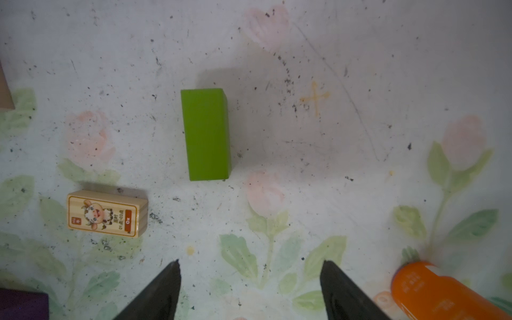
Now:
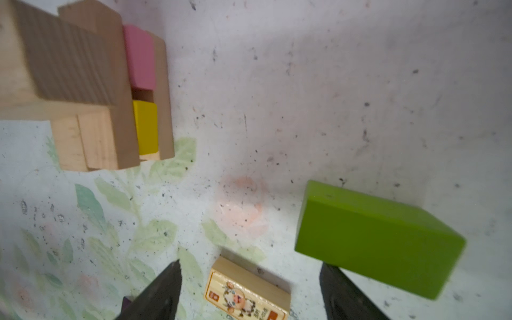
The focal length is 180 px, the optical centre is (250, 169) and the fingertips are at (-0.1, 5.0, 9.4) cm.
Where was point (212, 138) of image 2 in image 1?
[48, 84]
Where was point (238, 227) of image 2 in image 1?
[91, 157]
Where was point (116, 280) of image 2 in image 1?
out of view
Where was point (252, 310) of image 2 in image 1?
[111, 217]
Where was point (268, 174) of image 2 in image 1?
[103, 104]
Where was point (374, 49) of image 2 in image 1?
[144, 4]
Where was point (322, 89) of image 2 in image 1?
[122, 33]
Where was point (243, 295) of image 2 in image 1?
[101, 206]
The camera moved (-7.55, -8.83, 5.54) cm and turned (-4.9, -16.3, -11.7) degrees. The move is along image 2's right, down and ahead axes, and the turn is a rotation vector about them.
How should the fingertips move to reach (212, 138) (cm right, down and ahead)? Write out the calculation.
Same point in image 1: (48, 84)
Lens distortion: small
Corrected for the turn = (48, 84) rotated by (4.9, 16.3, 11.7) degrees = (149, 57)
Parallax in y = 57 - 138 = -81 px
Pixels from centre = 57 - 169 = -112 px
Depth = (focal length * move down - pixels from centre * move ahead) / parallax = (180 * (-8.83) - (-112) * 5.54) / (-81) = (-1589.4 - (-620.48)) / (-81) = -968.92 / (-81) = 12.0 cm
Right of the camera ≈ -2.6 cm
Down from the camera ≈ -1.9 cm
From the fingertips = (right, down, depth) - fingertips = (-2.6, -1.9, 12.0) - (-0.1, 5.0, 9.4) = (-2.5, -6.9, 2.6) cm
If I closed now, would that point be between the fingertips? no
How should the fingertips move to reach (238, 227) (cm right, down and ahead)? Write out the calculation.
Same point in image 1: (91, 157)
Lens distortion: small
Corrected for the turn = (91, 157) rotated by (4.9, 16.3, 11.7) degrees = (170, 122)
Parallax in y = 122 - 227 = -105 px
Pixels from centre = 122 - 169 = -47 px
Depth = (focal length * move down - pixels from centre * move ahead) / parallax = (180 * (-8.83) - (-47) * 5.54) / (-105) = (-1589.4 - (-260.38)) / (-105) = -1329.02 / (-105) = 12.7 cm
Right of the camera ≈ -0.9 cm
Down from the camera ≈ 3.8 cm
From the fingertips = (right, down, depth) - fingertips = (-0.9, 3.8, 12.7) - (-0.1, 5.0, 9.4) = (-0.8, -1.2, 3.3) cm
If I closed now, would that point be between the fingertips? no
